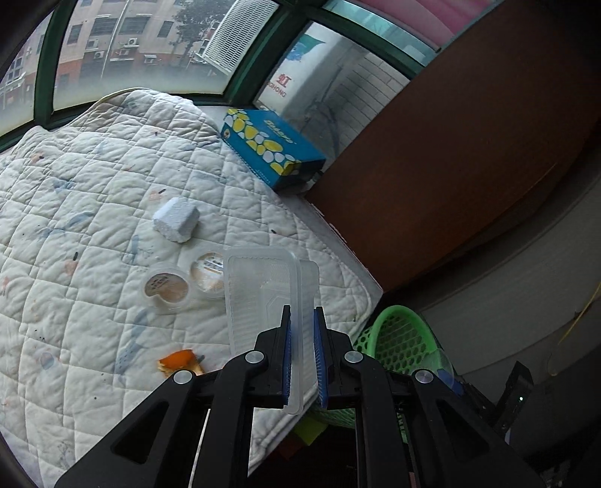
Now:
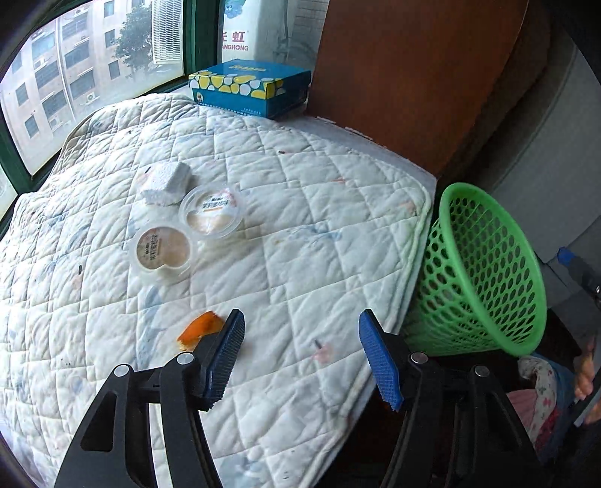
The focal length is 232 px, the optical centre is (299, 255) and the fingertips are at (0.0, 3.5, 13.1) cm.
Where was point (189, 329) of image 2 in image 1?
[172, 357]
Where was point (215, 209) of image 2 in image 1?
[214, 271]
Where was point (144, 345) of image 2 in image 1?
[126, 354]
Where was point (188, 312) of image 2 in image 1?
[169, 342]
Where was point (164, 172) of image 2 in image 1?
[179, 210]
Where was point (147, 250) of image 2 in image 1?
[153, 283]
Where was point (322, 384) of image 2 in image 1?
[253, 422]
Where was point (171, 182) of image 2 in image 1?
[183, 225]
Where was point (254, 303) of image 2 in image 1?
[221, 352]
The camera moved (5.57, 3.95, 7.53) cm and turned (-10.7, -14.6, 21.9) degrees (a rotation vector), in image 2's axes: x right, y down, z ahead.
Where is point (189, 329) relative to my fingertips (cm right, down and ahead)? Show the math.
Same point in image 1: (172, 357)
Lens distortion: significant, but it mostly cancels in the depth
Without the rotation = (172, 357) rotated by (10.7, 14.6, -21.9) degrees = (277, 327)
Parallax in x = 277 − 189 = 88 px
Pixels from centre = 277 − 299 = -22 px
Depth = (focal length × move right − pixels from centre × move ahead) ÷ parallax = (232 × 5.57 − (-22) × 7.53) ÷ 88 = (1292.24 − (-165.66)) ÷ 88 = 1457.9 ÷ 88 = 16.6 cm
Right of the camera ≈ -8.9 cm
Down from the camera ≈ 6.0 cm
From the fingertips = (right, down, depth) − fingertips = (-8.9, 6.0, 16.6) − (0.0, 3.5, 13.1) = (-8.9, 2.5, 3.5) cm
Between the fingers? no
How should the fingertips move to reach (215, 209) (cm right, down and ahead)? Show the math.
Same point in image 1: (214, 271)
Lens distortion: small
Without the rotation = (214, 271) rotated by (10.7, 14.6, -21.9) degrees = (279, 247)
Parallax in x = 279 − 215 = 64 px
Pixels from centre = 279 − 299 = -20 px
Depth = (focal length × move right − pixels from centre × move ahead) ÷ parallax = (232 × 5.57 − (-20) × 7.53) ÷ 64 = (1292.24 − (-150.6)) ÷ 64 = 1442.84 ÷ 64 = 22.5 cm
Right of the camera ≈ -8.7 cm
Down from the camera ≈ -4.8 cm
From the fingertips = (right, down, depth) − fingertips = (-8.7, -4.8, 22.5) − (0.0, 3.5, 13.1) = (-8.7, -8.3, 9.4) cm
Between the fingers? no
